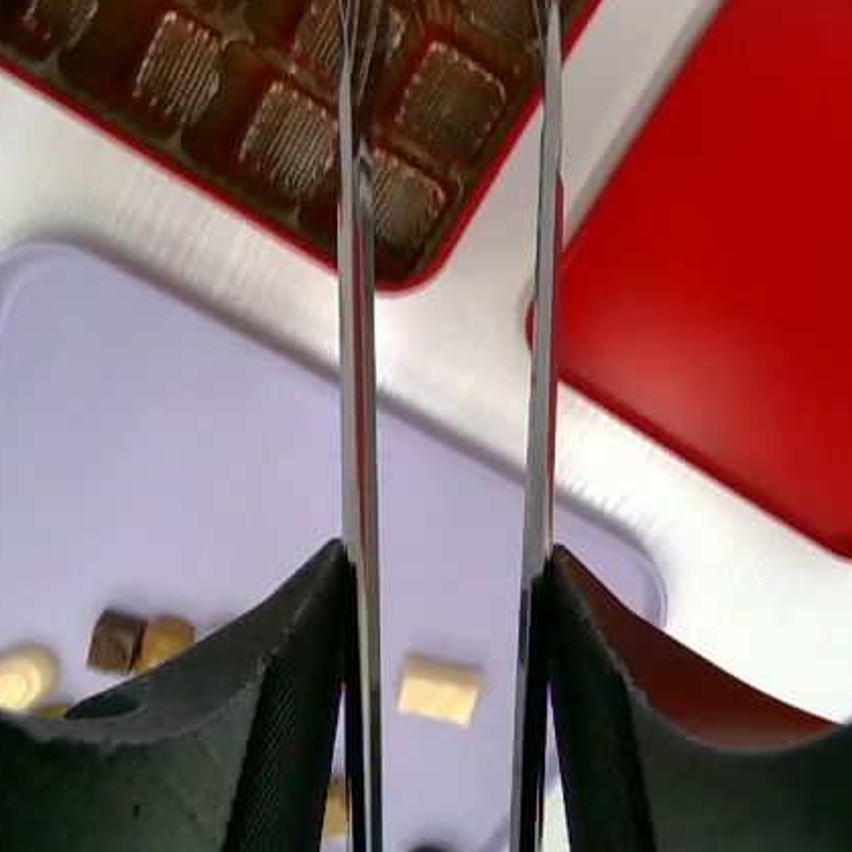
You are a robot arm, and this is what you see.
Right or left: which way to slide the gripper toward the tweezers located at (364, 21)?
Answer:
left
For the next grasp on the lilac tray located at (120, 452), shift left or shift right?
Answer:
left
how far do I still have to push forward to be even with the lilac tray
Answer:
13 cm
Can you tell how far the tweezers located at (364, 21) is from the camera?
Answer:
28 cm
